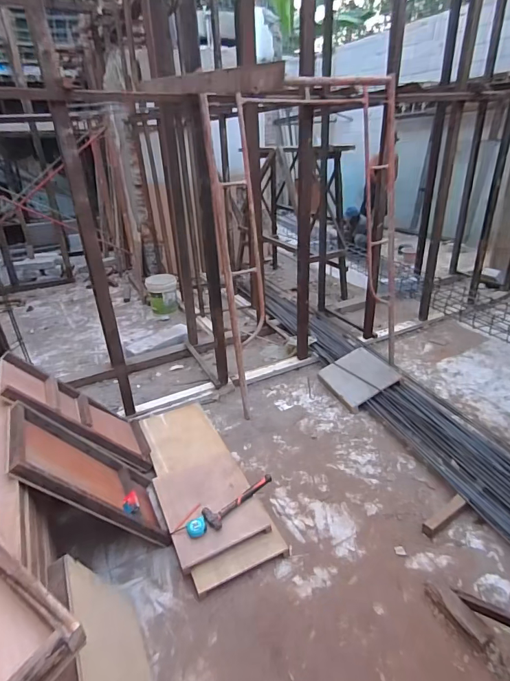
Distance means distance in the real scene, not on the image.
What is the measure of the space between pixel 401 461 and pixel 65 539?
1.718 m

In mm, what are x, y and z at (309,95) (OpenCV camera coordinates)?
(302, -1351, 2130)

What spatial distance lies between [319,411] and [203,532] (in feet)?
3.727

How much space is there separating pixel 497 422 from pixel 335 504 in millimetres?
1216

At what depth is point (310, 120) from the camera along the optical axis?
226.3cm

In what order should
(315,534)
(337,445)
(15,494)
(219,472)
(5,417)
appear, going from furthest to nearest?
(337,445), (219,472), (315,534), (5,417), (15,494)

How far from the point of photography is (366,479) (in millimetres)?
2003

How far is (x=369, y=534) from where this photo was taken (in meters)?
1.723

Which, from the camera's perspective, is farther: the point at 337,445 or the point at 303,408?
the point at 303,408

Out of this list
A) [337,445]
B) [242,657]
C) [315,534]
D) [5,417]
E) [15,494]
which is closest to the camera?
[15,494]

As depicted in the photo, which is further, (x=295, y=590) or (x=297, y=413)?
(x=297, y=413)

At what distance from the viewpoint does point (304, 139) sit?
2288mm

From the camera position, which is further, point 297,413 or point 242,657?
point 297,413

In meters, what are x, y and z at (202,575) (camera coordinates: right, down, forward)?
(-0.211, 0.941, 1.544)

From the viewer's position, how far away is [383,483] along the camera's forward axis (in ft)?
6.493

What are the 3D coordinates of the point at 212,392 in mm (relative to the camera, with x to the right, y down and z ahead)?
(-286, 352, 2609)

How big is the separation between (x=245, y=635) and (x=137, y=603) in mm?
445

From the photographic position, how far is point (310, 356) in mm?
2939

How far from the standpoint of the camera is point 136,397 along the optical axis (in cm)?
271.2

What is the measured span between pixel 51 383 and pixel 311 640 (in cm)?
157.3

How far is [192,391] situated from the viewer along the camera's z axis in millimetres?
2660

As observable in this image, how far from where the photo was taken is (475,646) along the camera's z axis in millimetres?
1332

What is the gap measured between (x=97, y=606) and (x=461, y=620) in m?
1.265
